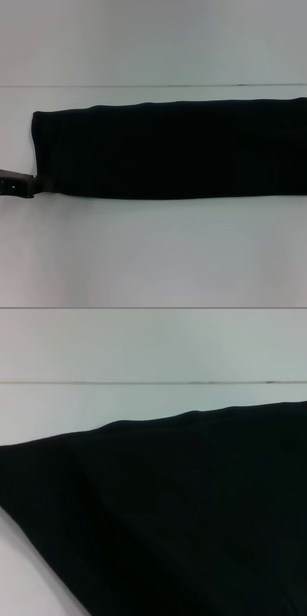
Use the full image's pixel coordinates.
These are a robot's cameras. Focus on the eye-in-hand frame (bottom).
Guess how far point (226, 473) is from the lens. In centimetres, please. 35.0 centimetres
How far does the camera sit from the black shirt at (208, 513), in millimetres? 301 millimetres
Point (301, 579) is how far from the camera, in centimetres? 29.0 centimetres
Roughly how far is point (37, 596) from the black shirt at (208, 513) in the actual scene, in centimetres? 14.1 centimetres
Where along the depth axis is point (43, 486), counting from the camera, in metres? 0.265 metres
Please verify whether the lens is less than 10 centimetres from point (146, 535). no
